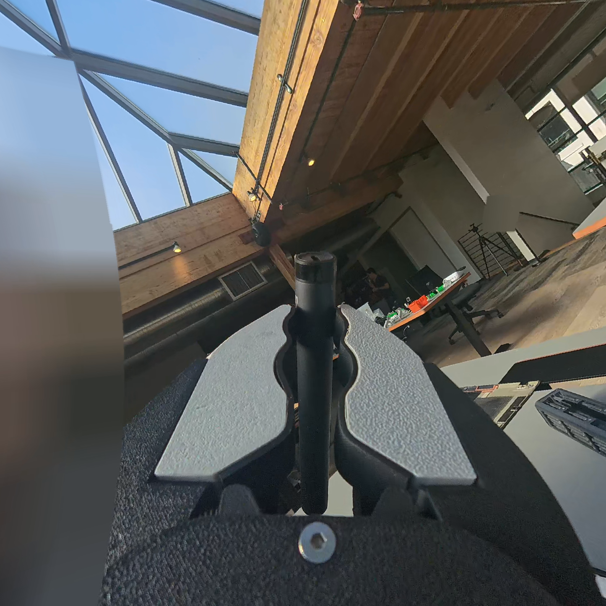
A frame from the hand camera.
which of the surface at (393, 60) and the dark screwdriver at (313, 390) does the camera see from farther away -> surface at (393, 60)
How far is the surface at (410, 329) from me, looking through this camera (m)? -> 2.702
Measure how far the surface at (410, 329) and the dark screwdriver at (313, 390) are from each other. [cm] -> 275.2
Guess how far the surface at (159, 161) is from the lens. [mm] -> 4742
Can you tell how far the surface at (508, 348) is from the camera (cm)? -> 261.9
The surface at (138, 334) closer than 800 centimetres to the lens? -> Yes
